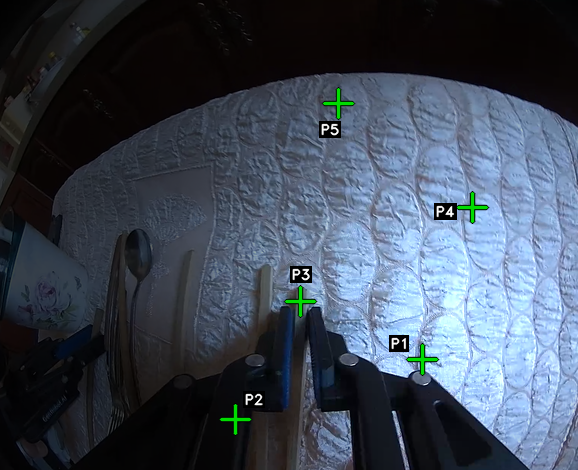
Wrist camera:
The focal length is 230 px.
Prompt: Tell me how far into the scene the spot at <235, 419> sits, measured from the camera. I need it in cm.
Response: 4.6

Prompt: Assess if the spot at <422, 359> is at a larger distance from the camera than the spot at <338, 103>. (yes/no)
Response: No

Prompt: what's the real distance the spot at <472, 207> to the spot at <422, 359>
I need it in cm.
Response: 8.8

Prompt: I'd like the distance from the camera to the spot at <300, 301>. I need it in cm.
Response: 12.1

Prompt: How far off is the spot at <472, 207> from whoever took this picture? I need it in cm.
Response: 10.2

